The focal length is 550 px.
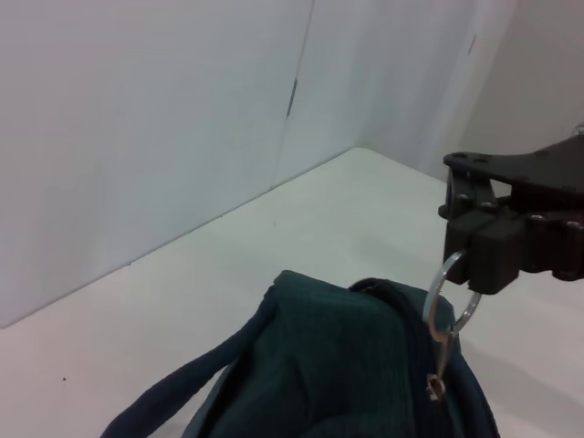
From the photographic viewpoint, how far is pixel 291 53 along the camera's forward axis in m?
0.582

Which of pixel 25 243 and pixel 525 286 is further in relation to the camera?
pixel 525 286

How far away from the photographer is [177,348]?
1.468 ft

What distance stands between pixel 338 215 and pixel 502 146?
1.072m

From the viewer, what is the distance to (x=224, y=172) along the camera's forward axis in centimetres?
58.1

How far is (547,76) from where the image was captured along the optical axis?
58.29 inches

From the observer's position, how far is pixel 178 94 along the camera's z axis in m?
0.459

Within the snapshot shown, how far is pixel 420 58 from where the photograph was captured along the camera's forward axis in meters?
0.961

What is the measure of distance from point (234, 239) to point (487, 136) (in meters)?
1.211

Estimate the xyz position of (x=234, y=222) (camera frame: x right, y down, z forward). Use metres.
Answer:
(-0.058, 0.001, 0.620)

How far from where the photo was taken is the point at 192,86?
0.469 meters

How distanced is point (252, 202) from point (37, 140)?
328 millimetres

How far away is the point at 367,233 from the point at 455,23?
569mm

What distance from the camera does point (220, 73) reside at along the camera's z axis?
49.4 centimetres

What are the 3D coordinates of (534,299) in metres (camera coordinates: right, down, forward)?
(0.282, 0.089, 0.638)
